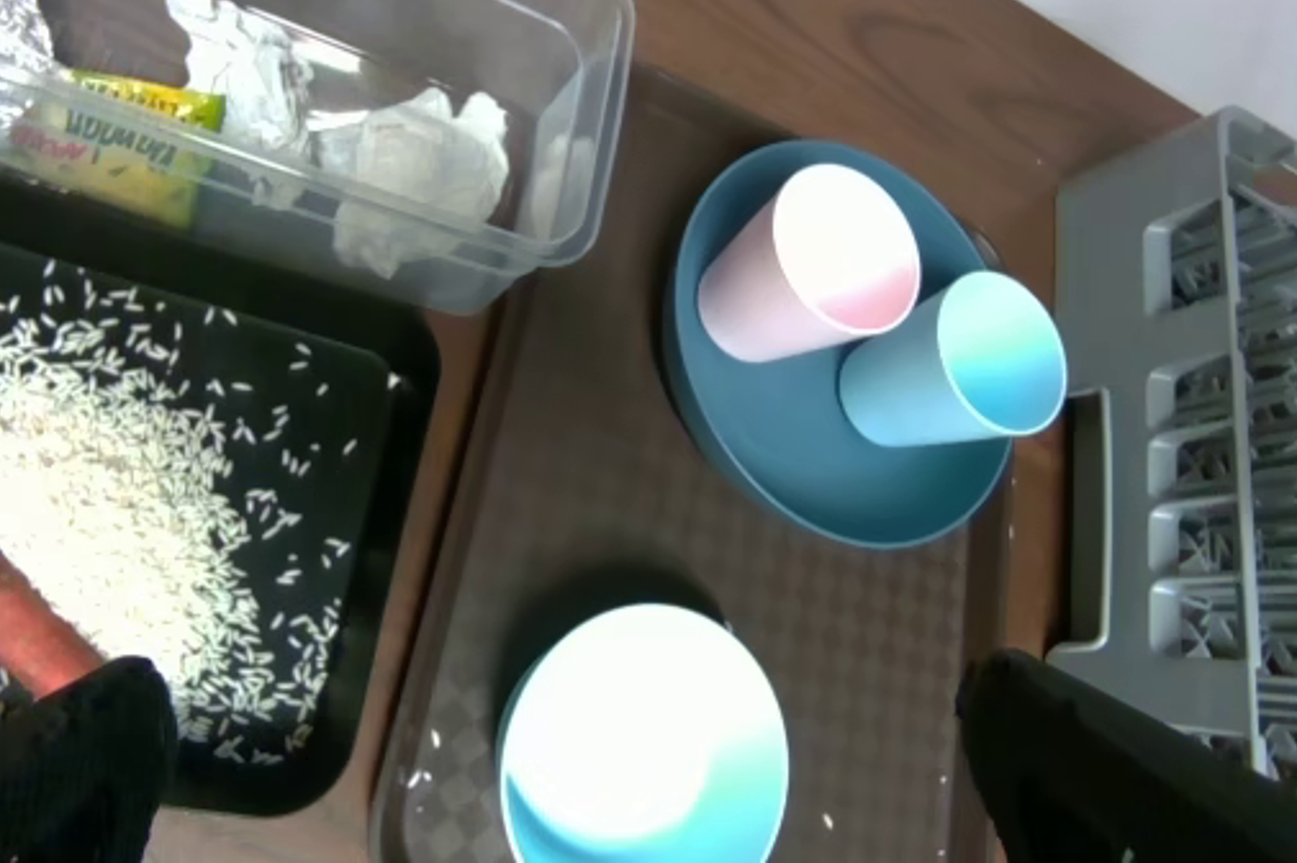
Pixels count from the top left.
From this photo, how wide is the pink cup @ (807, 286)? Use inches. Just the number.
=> 3.7
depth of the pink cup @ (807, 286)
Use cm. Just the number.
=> 35.5
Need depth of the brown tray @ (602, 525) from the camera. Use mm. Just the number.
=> 377
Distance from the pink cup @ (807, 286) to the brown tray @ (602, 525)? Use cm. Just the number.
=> 13.8
